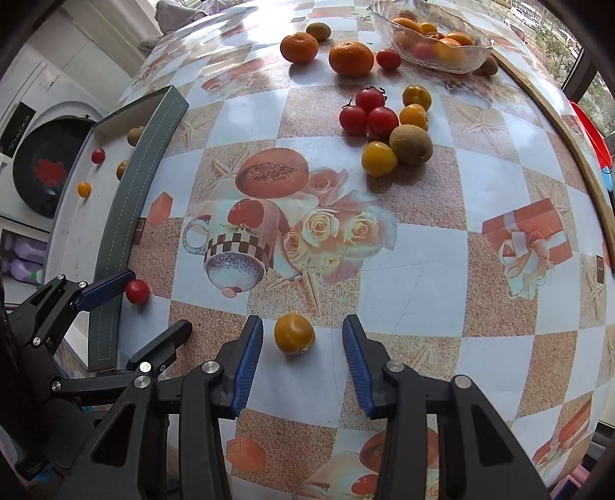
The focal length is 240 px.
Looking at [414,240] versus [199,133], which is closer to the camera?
[414,240]

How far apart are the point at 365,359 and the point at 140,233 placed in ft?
0.667

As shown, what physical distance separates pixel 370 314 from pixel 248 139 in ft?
0.504

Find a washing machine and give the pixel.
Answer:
[46,165]

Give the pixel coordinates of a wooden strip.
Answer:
(569, 135)

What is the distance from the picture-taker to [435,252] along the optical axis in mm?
121

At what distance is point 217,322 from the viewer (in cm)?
14.4

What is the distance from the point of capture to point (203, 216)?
16.1 cm

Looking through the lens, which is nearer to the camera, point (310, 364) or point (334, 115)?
point (310, 364)

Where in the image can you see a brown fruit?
(409,144)

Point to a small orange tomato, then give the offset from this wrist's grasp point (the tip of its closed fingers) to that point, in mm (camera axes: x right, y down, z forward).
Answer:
[294, 333], offset (-5, -1, -13)

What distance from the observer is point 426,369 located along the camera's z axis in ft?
0.365

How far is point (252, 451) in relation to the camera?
0.121 meters

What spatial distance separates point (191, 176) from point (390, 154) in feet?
0.498

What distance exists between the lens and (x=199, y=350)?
5.66 inches

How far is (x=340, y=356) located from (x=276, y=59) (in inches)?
11.04

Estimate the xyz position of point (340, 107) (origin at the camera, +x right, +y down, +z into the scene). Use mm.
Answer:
(30, -120, 153)

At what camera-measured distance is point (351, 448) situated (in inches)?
4.33

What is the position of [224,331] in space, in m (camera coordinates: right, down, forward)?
(-0.050, 0.044, 0.142)

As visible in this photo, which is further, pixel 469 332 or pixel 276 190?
pixel 276 190

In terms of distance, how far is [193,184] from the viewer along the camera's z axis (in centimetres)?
17.0
